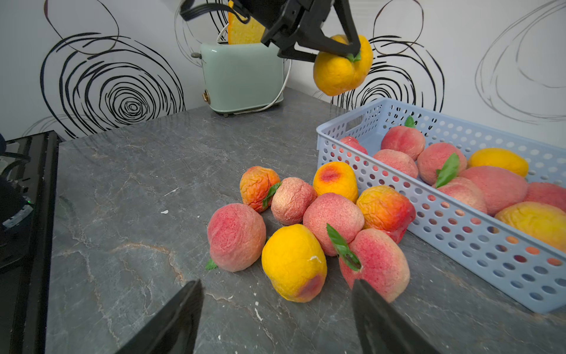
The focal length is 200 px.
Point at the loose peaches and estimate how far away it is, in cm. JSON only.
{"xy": [235, 235], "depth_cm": 20.5}
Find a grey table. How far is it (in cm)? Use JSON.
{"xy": [122, 184], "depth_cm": 36.2}
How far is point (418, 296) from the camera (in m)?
0.23
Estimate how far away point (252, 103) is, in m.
0.58
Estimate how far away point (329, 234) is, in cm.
21.7
